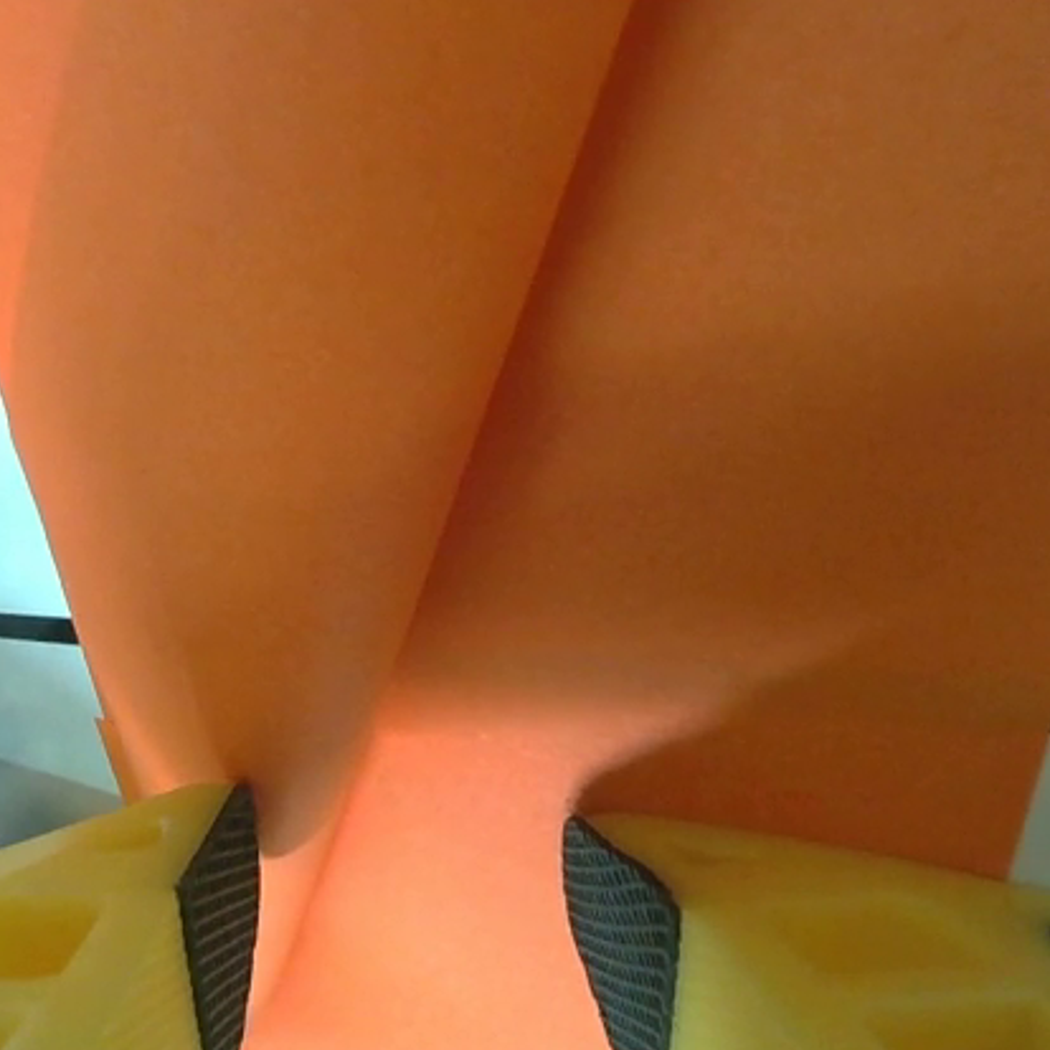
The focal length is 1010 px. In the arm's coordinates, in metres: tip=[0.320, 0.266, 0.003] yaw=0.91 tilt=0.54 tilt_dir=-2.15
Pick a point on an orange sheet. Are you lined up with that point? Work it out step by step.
Orange sheet: pixel (751, 564)
Where the gripper would land: (437, 829)
Gap right in the picture ≈ 0.024 m
Gap up in the picture ≈ 0.038 m
Picture right, in the arm's axes = (cos(yaw), sin(yaw)) = (cos(0.91), sin(0.91)) = (0.614, 0.790)
Picture up, in the arm's axes = (-sin(yaw), cos(yaw)) = (-0.790, 0.614)
Move = gap right × picture right + gap up × picture up = 0.024 × (0.614, 0.790) + 0.038 × (-0.790, 0.614) = (-0.015, 0.042) m
New position = tip + move = (0.320, 0.266) + (-0.015, 0.042) = (0.305, 0.308) m
Distance to move = √((-0.015)² + 0.042²) = 0.045 m
Lined up (within 0.02 m)? 0.045 ≥ 0.02, so no
